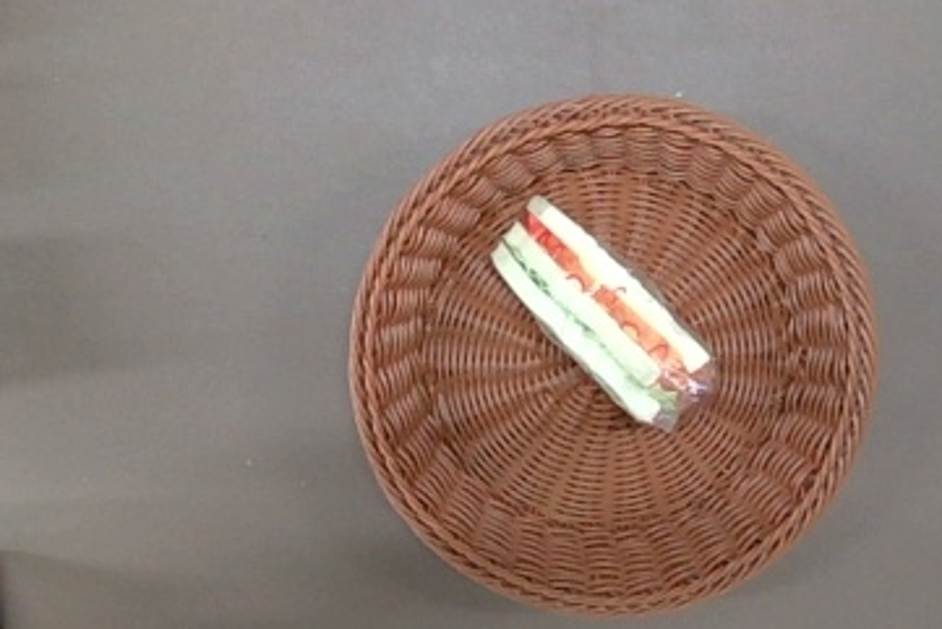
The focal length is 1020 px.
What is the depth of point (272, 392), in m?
0.622
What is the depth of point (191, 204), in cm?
60.5
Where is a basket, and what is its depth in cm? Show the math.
Location: (570, 507)
Opposite edges: (350, 356), (875, 356)
Apparent size = 875 - 350 = 525 px
True size ~ 29.0 cm
Depth = focal length * true size / apparent size = 1020 * 29.0 / 525 = 56.3 cm
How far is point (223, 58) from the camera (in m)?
0.592
